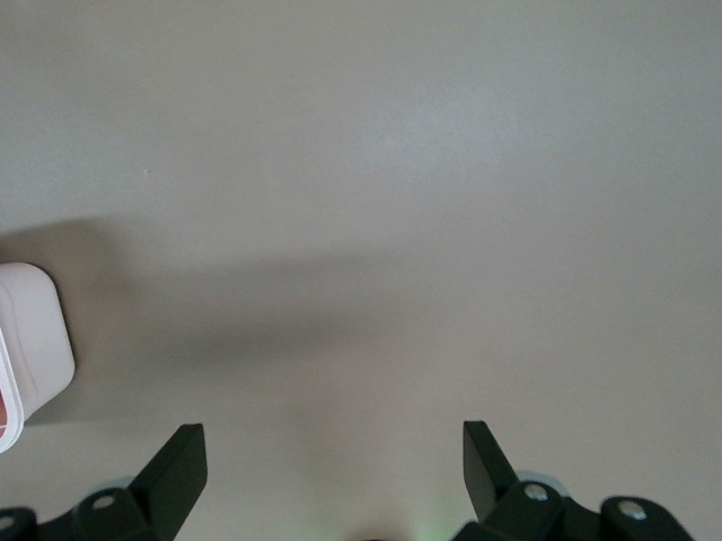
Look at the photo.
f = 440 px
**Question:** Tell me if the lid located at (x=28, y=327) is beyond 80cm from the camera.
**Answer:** no

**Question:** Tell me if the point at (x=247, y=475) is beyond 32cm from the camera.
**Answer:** yes

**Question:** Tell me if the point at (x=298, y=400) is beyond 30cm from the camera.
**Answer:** yes

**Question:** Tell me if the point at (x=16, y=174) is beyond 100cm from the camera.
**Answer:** no

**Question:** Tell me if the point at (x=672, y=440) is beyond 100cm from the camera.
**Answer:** no

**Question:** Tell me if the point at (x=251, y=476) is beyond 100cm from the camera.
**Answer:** no

